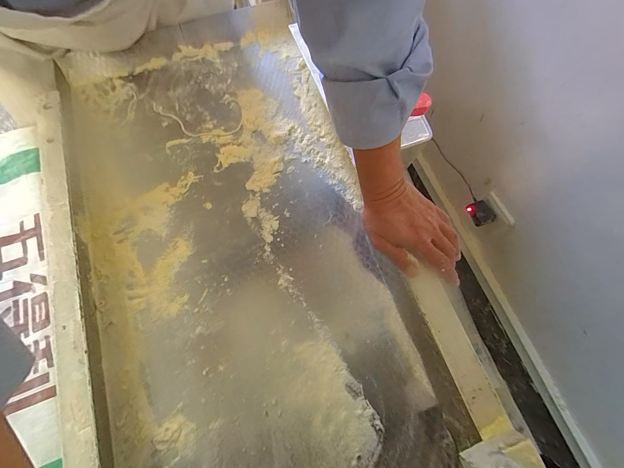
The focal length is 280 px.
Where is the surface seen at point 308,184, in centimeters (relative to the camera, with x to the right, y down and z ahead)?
(-0.5, -7.7, 42.9)

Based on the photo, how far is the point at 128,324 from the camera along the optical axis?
1.207 feet

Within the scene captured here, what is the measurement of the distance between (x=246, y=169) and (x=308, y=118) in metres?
0.134

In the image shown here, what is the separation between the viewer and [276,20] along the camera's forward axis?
51.6cm

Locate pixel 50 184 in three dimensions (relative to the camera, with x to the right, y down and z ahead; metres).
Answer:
(-0.351, -0.067, 0.369)

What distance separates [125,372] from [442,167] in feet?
2.474

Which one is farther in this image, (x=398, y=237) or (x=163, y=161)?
(x=163, y=161)

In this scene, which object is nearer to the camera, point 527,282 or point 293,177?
point 293,177

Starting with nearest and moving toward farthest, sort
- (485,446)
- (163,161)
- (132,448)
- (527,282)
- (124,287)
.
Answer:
(485,446), (132,448), (124,287), (163,161), (527,282)

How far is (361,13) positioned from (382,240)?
208 mm

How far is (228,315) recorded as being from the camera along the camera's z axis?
377 mm

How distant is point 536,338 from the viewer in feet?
2.093

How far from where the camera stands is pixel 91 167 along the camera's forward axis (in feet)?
1.450

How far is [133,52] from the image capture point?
484 mm

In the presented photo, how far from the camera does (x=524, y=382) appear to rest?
67.2 centimetres

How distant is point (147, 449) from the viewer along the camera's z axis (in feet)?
1.059

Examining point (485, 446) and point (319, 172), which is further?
point (319, 172)

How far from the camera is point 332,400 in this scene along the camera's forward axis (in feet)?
1.121

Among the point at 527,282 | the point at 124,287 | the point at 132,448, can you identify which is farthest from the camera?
the point at 527,282

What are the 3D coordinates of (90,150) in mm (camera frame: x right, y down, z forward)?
(-362, -136, 450)

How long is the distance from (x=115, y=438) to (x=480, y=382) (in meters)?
0.421

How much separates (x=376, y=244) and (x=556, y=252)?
470 mm

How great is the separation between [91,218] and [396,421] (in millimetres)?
506
